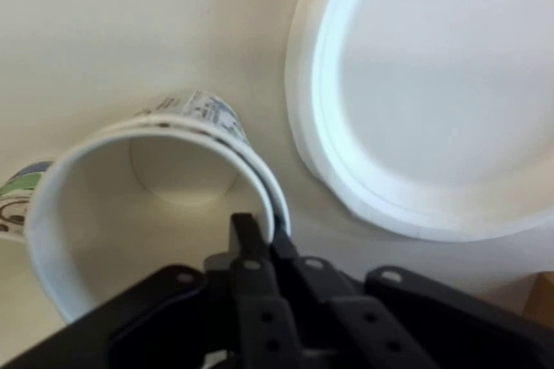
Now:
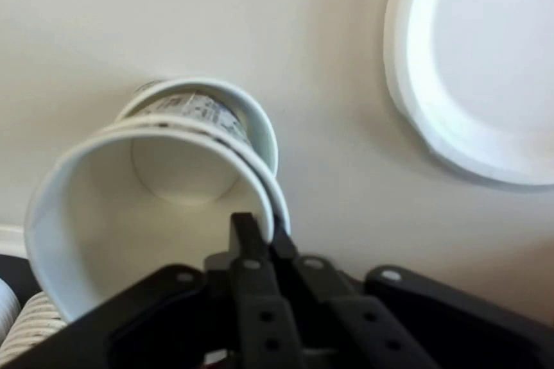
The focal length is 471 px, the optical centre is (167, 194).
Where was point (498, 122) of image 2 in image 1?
[420, 178]
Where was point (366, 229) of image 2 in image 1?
hidden
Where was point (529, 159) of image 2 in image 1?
[455, 215]
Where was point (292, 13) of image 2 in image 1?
[186, 76]
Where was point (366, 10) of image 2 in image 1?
[266, 69]
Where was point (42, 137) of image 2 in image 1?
out of view
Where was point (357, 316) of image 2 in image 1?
on the gripper
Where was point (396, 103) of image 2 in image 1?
[310, 167]
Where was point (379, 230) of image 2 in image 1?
hidden
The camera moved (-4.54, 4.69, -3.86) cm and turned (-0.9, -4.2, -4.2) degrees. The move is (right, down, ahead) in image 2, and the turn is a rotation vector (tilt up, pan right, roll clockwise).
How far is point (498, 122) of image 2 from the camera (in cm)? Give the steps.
In image 1: (420, 178)
Lens distortion: small
Without the rotation = (420, 178) rotated by (0.9, 4.2, 4.2) degrees = (467, 190)
Parallax in y = 190 − 122 = 68 px
Pixels from centre = 190 − 194 = -4 px
Depth = (focal length × move down − pixels from centre × move ahead) / parallax = (471 × 4.69 − (-4) × (-3.86)) / 68 = (2208.99 − 15.44) / 68 = 2193.55 / 68 = 32.3 cm
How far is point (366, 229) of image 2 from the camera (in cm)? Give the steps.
In image 1: hidden, so can't triangulate
Depth by eye ≈ 36.9 cm
